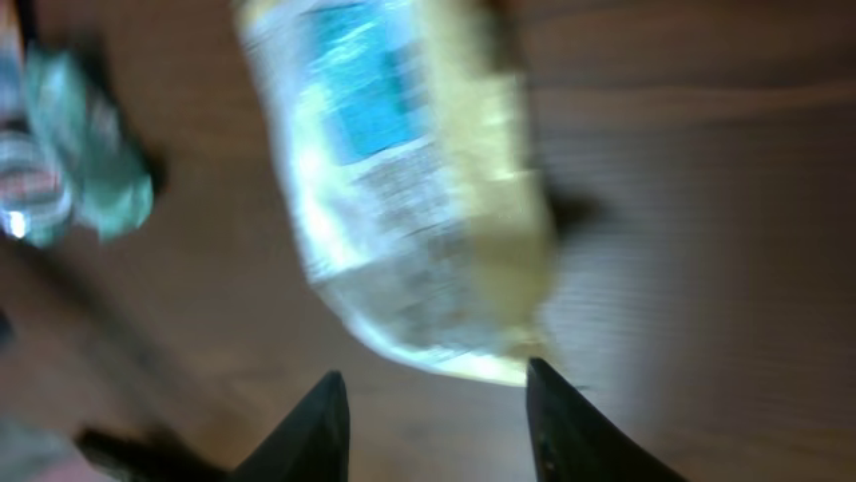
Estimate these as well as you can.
How much more forward travel do the fingers need to be level with the snack bag at column 393, row 105?
=> 4.1 in
Please report the left/right offset of the snack bag at column 393, row 105 from the gripper.
=> 0.5 in to the left
In the image seen by the wrist camera, must the arm shift upward or downward to aim at the snack bag at column 393, row 105?
=> up
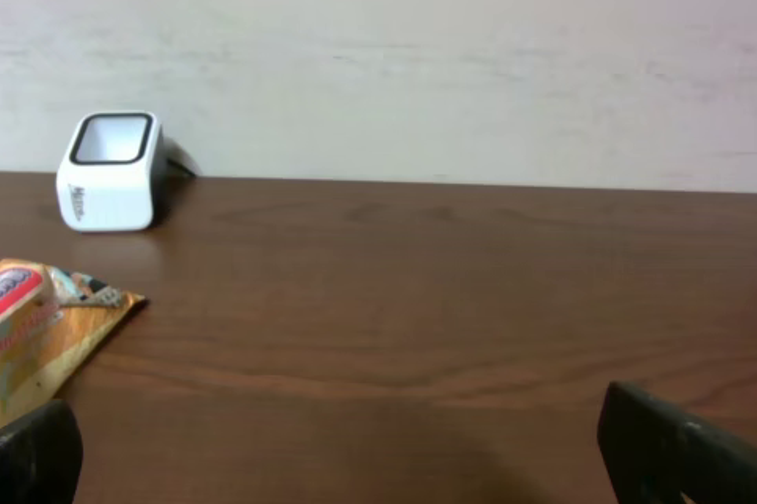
How much more forward travel do the fingers need to be level with the snack bag at column 35, row 316?
=> 7.5 in
Please report the left/right offset of the snack bag at column 35, row 316 from the gripper.
=> 7.1 in to the left
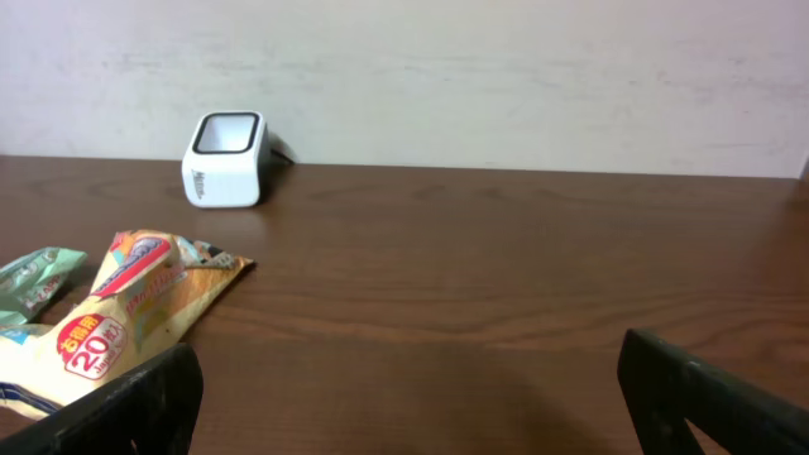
How much more forward travel do the fingers need to be level with the snack bag at column 164, row 276?
=> 7.5 in
Please report the left/right offset of the snack bag at column 164, row 276 from the gripper.
=> 7.1 in to the left
